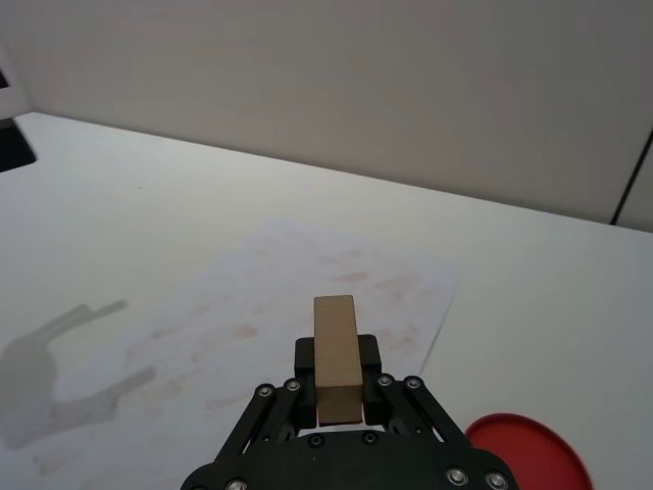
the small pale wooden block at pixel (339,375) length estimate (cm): 5.2
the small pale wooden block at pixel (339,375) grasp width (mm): 17
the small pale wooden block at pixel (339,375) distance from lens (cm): 15.2
